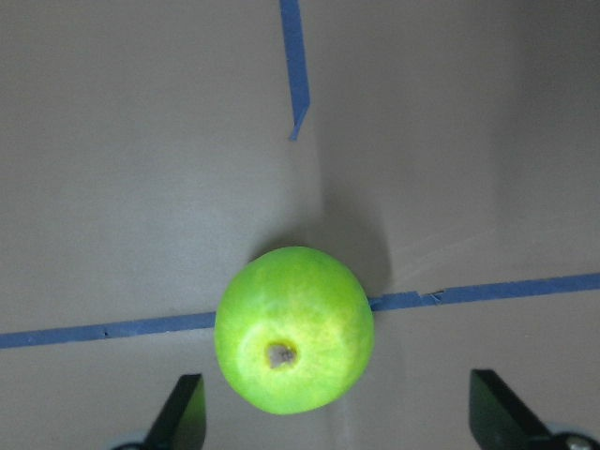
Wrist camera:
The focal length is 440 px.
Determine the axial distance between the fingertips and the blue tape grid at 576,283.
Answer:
About 8.8 cm
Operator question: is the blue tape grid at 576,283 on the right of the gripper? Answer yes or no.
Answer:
Yes
